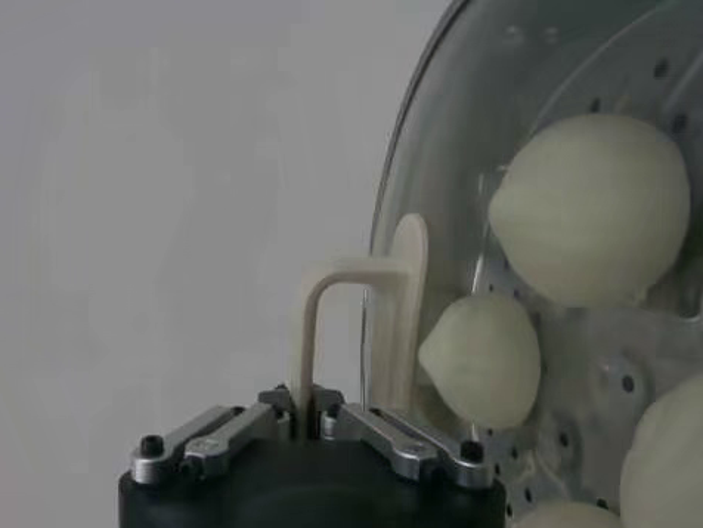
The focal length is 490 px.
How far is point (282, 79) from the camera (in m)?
0.445
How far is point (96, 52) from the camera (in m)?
0.436
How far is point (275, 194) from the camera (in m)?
0.454
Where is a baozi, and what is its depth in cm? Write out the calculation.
Pixel: (591, 209)
Endpoints: (545, 296), (642, 122)
Apparent span = √((642 - 545)² + (296 - 122)²) = 199 px
Real span ≈ 7.0 cm
Distance from the camera = focal length × real span / apparent span = 490 × 7.0 / 199 = 17.2 cm
